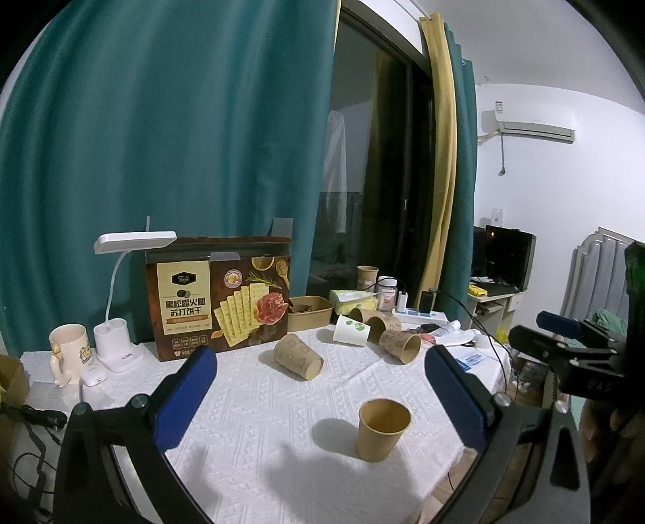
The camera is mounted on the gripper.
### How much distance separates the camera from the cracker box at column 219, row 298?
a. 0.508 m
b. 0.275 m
a

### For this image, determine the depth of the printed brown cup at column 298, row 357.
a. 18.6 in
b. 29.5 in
a

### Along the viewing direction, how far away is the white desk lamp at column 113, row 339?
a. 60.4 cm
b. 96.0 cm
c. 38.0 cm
c

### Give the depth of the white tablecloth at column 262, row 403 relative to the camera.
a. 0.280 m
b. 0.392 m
b

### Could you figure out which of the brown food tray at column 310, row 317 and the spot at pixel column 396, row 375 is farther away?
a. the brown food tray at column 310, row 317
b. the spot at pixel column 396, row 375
a

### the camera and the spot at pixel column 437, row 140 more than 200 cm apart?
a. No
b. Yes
a

